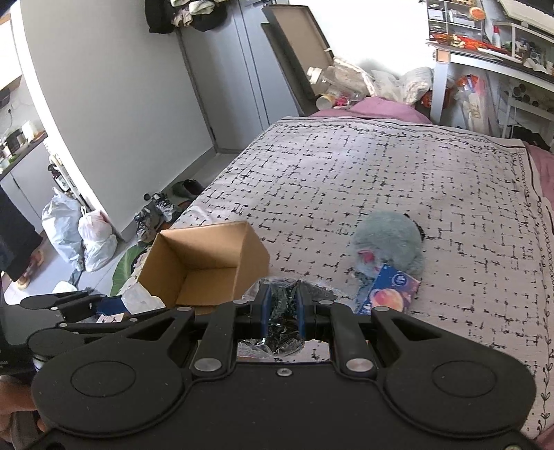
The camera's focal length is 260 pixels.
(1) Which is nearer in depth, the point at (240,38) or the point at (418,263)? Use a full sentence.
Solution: Comparing the point at (240,38) and the point at (418,263), the smaller distance from the camera belongs to the point at (418,263).
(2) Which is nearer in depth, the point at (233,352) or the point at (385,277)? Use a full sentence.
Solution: Comparing the point at (233,352) and the point at (385,277), the smaller distance from the camera belongs to the point at (233,352).
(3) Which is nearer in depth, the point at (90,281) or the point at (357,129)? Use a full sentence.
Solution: Comparing the point at (90,281) and the point at (357,129), the smaller distance from the camera belongs to the point at (357,129).
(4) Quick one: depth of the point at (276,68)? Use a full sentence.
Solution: Relative to the camera, the point at (276,68) sits at a depth of 1.178 m.
